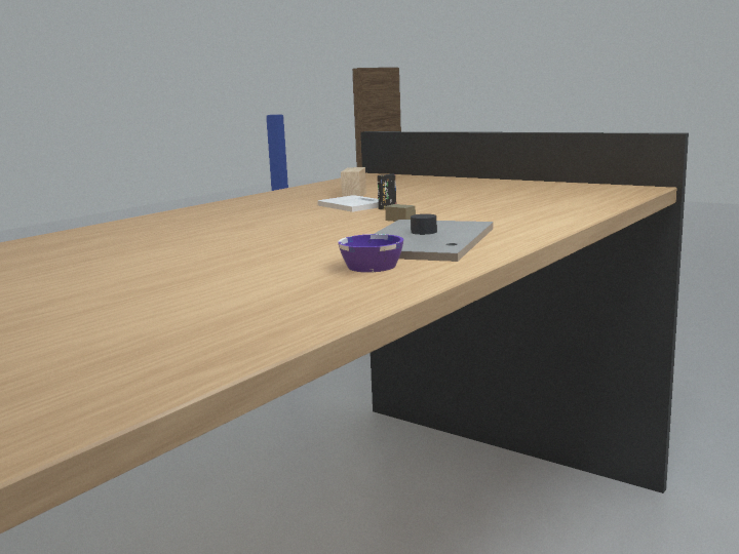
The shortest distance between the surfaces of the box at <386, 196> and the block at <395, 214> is 3 inches.
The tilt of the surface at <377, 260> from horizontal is 70 degrees.
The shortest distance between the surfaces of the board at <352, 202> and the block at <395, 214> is 4 inches.
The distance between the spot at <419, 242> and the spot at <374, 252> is 5 inches.
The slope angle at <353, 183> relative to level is 90 degrees.
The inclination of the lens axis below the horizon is 14 degrees.
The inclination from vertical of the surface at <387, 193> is 0 degrees.
